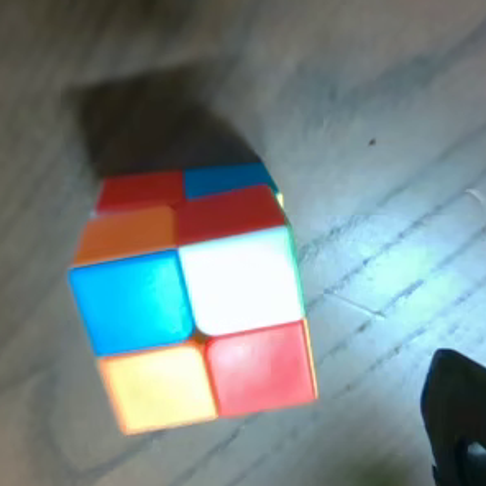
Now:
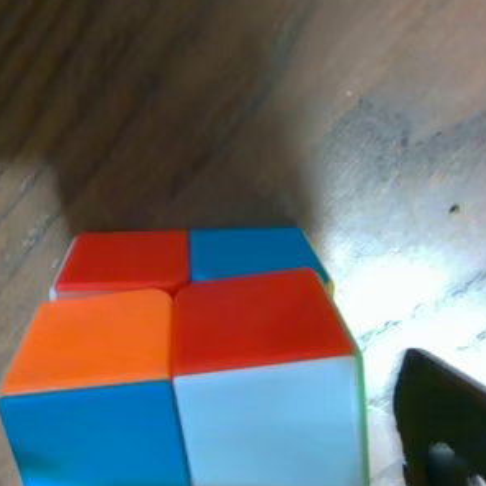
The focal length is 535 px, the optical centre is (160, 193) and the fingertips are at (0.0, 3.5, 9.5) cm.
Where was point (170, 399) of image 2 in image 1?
[177, 261]
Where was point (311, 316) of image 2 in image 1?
[262, 207]
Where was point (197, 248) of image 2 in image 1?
[189, 180]
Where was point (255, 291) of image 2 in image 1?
[228, 201]
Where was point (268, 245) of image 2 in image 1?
[236, 175]
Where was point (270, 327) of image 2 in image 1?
[236, 216]
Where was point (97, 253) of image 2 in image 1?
[122, 187]
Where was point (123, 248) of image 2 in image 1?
[138, 184]
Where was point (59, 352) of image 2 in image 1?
[106, 246]
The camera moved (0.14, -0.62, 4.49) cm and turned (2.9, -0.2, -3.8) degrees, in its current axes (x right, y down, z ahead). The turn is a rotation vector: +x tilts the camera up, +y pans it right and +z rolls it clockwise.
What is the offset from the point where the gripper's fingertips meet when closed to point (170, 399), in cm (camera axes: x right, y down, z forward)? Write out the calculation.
Same point in image 1: (177, 261)
Lens distortion: small
Corrected for the turn = (177, 261) rotated by (-2.9, 0.2, 3.8) degrees = (174, 290)
Shift in y = 290 - 399 = -109 px
Pixels from centre = 290 - 193 = 97 px
Depth = (focal length · move down - pixels from centre · move ahead) / shift = (535 · (-0.62) - 97 · 4.49) / (-109) = (-331.7 - 435.53) / (-109) = -767.23 / (-109) = 7.0 cm
Right of the camera = (x - centre x) · depth / focal length = (170 - 160) · 7.0 / 535 = 0.1 cm
Down from the camera = (y - centre y) · depth / focal length = (399 - 193) · 7.0 / 535 = 2.7 cm
Offset = (right, down, depth) - fingertips = (0.1, 2.7, 7.0) - (0.0, 3.5, 9.5) = (0.1, -0.8, -2.5) cm
Between the fingers? maybe
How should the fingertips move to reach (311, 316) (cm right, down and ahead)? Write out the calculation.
Same point in image 1: (262, 207)
Lens distortion: small
Corrected for the turn = (262, 207) rotated by (-2.9, 0.2, 3.8) degrees = (262, 241)
Shift in y = 241 - 316 = -75 px
Pixels from centre = 241 - 193 = 48 px
Depth = (focal length · move down - pixels from centre · move ahead) / shift = (535 · (-0.62) - 48 · 4.49) / (-75) = (-331.7 - 215.52) / (-75) = -547.22 / (-75) = 7.3 cm
Right of the camera = (x - centre x) · depth / focal length = (311 - 160) · 7.3 / 535 = 2.1 cm
Down from the camera = (y - centre y) · depth / focal length = (316 - 193) · 7.3 / 535 = 1.7 cm
Offset = (right, down, depth) - fingertips = (2.1, 1.7, 7.3) - (0.0, 3.5, 9.5) = (2.1, -1.8, -2.2) cm
Between the fingers? no
